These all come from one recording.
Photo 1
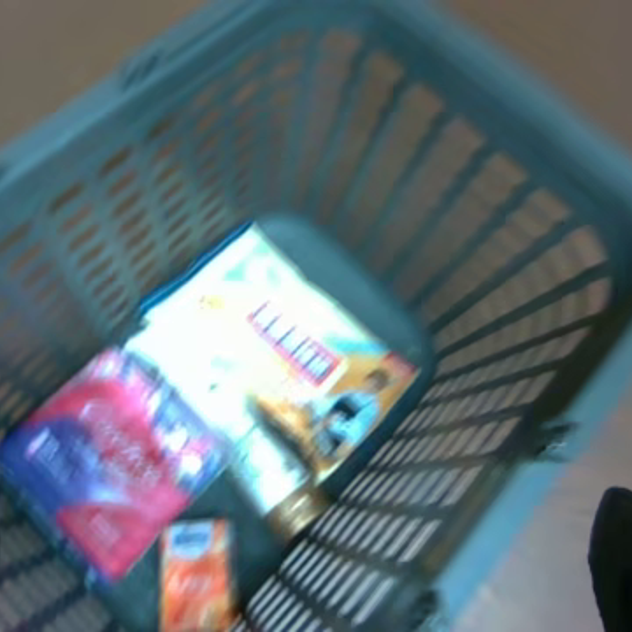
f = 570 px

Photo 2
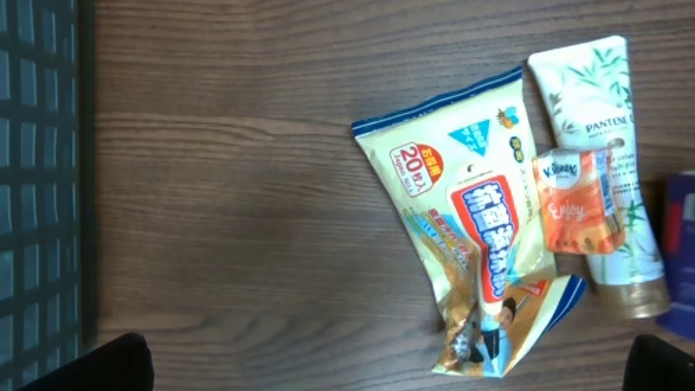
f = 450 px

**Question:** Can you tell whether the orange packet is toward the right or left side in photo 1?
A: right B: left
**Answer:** B

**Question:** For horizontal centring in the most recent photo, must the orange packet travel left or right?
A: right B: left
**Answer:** B

